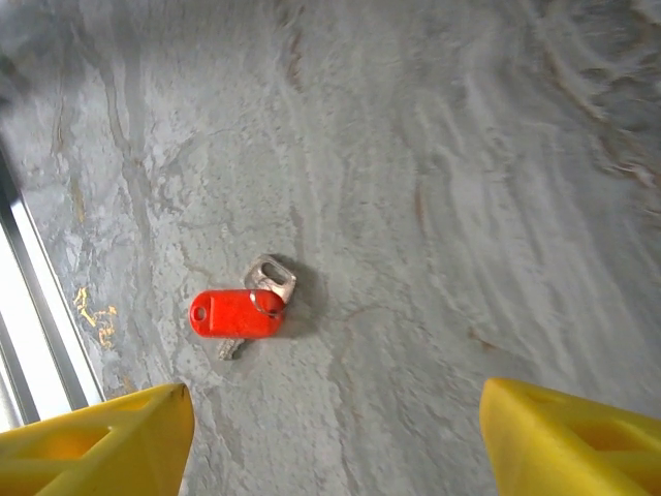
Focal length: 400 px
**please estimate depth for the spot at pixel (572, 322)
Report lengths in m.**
Roughly 0.156 m.

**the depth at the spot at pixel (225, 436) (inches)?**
Roughly 7.2 in.

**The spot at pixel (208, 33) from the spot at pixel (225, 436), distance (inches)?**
Roughly 8.1 in.

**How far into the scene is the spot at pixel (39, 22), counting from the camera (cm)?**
Roughly 24.9 cm.

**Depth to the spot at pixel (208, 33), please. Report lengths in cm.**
Roughly 21.7 cm.

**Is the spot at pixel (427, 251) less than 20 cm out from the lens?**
Yes.

